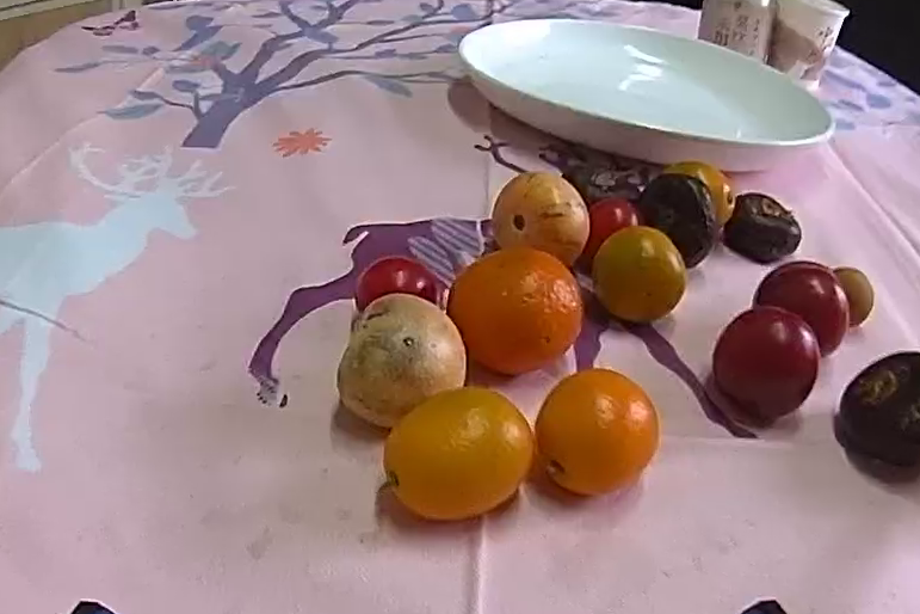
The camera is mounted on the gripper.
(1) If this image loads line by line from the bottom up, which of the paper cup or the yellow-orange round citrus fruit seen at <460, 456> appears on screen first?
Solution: The yellow-orange round citrus fruit
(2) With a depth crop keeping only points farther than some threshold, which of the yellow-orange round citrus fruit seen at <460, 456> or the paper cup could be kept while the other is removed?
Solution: The paper cup
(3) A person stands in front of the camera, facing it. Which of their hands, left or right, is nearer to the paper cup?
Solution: Left
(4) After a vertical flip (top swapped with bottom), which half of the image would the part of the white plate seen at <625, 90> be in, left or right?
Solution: Right
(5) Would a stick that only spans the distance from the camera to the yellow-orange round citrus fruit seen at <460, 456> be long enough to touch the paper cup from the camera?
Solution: No
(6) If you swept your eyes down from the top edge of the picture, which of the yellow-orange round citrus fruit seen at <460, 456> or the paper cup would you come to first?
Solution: The paper cup
